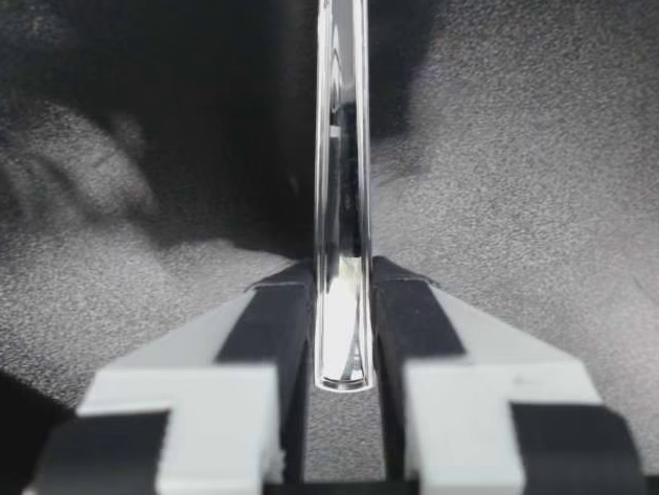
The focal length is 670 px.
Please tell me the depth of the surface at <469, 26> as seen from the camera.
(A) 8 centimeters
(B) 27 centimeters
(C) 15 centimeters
(C)
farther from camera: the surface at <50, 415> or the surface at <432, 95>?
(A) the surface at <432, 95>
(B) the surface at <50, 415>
(B)
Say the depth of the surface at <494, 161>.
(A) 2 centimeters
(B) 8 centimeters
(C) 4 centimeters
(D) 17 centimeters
(D)
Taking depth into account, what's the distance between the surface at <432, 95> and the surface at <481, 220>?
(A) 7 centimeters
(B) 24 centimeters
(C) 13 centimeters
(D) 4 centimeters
(D)
